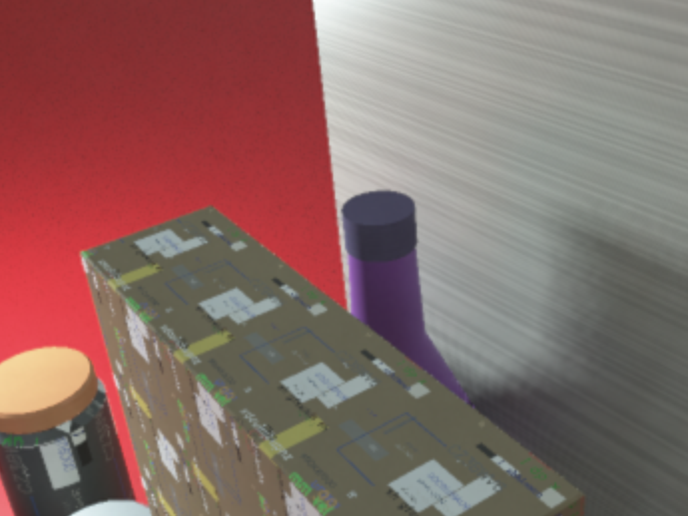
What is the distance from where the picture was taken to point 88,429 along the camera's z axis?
1.900ft

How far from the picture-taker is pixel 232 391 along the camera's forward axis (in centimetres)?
28.9

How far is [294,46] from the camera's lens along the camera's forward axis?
1516 mm

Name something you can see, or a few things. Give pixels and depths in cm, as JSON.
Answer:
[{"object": "jar", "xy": [50, 439], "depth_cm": 56.6}]

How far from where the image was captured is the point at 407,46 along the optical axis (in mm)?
414

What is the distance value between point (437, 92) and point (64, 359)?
308 millimetres

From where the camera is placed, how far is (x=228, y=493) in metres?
0.313

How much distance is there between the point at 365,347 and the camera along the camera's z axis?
301mm

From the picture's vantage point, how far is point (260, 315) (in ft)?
1.054

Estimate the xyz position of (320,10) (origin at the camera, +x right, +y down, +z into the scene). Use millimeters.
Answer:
(-11, -114, 455)

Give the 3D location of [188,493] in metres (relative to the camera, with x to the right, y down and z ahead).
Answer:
(-0.056, 0.085, 0.361)

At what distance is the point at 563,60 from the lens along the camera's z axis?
347 mm
